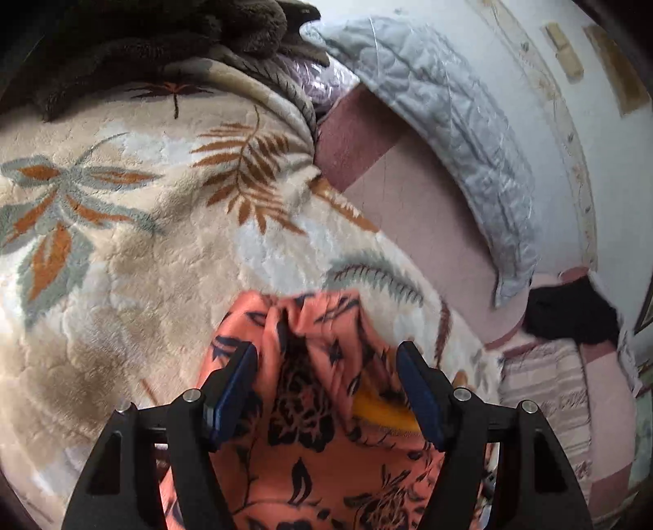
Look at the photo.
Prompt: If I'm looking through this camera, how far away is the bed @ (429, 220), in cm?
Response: 39.5 centimetres, roughly.

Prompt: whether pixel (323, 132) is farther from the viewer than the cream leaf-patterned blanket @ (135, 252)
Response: Yes.

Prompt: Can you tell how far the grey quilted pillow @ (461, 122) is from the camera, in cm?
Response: 23.3 centimetres.

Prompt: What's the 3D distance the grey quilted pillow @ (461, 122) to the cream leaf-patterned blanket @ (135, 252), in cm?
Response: My estimate is 35.7 centimetres.

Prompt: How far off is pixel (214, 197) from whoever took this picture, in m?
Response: Close to 0.183 metres.

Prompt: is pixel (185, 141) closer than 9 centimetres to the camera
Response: No.

